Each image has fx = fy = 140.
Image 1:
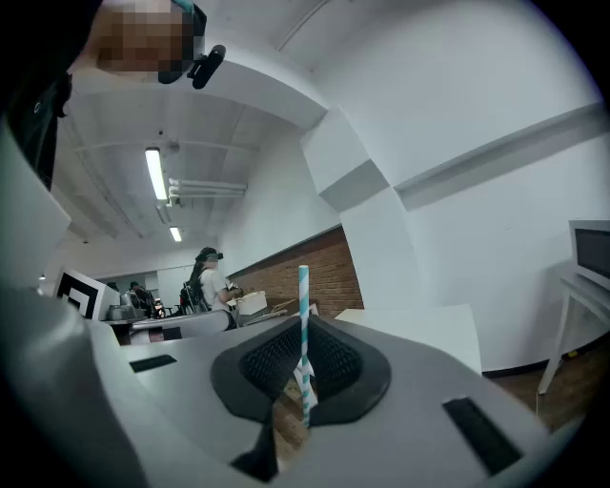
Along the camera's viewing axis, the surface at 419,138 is 0.57 meters out.
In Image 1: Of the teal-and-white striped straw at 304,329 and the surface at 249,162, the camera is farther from the surface at 249,162.
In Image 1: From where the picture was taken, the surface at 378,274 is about 0.83 meters away.
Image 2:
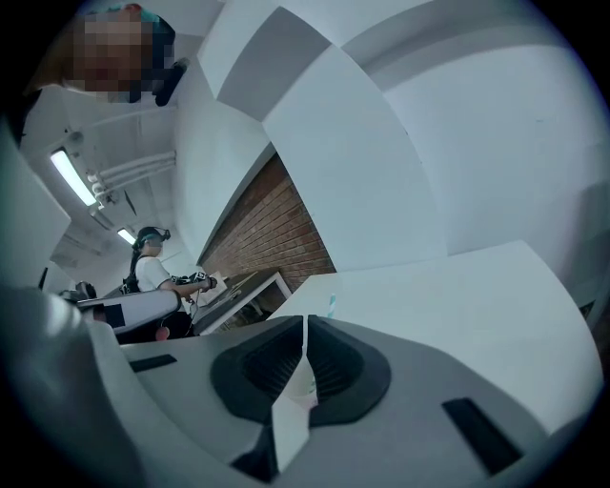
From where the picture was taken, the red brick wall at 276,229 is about 1.01 meters away.
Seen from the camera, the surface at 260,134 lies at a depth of 0.57 meters.
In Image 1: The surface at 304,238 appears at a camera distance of 1.39 meters.
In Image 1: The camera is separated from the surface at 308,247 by 1.57 meters.
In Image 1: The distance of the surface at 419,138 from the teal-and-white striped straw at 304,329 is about 1.02 meters.
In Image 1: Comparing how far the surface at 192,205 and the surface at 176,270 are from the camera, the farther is the surface at 176,270.
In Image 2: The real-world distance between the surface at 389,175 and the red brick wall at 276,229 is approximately 0.81 meters.
